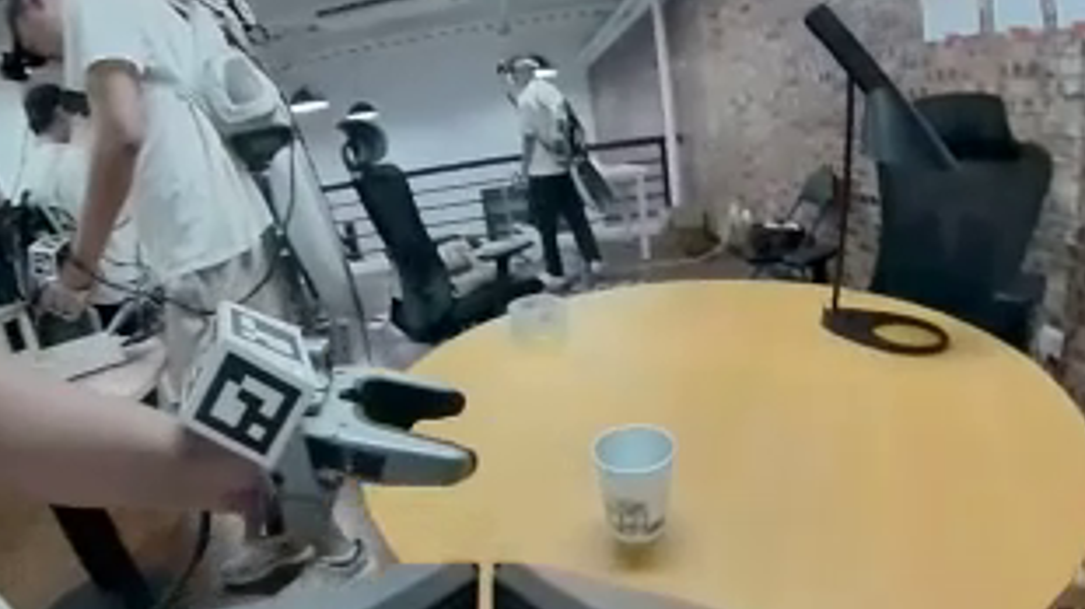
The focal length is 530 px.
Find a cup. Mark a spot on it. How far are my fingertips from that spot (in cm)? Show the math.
Where the fingertips would meet: at (467, 557), depth ≈ 10.7 cm
Cup: at (631, 456), depth ≈ 46.1 cm
Forward = object depth − fingertip depth = 46.1 − 10.7 = 35.4 cm
Right of the fingertips ≈ 12.5 cm
Down from the fingertips ≈ 8.1 cm
Straight-line distance = √(forward² + right² + down²) = √(35.4² + 12.5² + 8.1²) = 38.4 cm
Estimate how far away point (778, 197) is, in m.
2.978
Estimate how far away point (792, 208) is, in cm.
281.5
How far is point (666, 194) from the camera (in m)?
4.620
